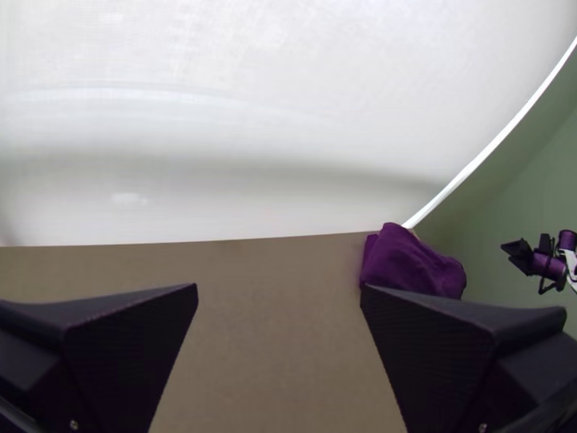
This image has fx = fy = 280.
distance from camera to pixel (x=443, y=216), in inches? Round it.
It's about 62 inches away.
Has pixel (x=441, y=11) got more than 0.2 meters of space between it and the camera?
yep
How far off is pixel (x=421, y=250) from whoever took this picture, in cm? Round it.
62 centimeters from the camera.
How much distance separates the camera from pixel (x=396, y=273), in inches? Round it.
Maybe 23 inches.
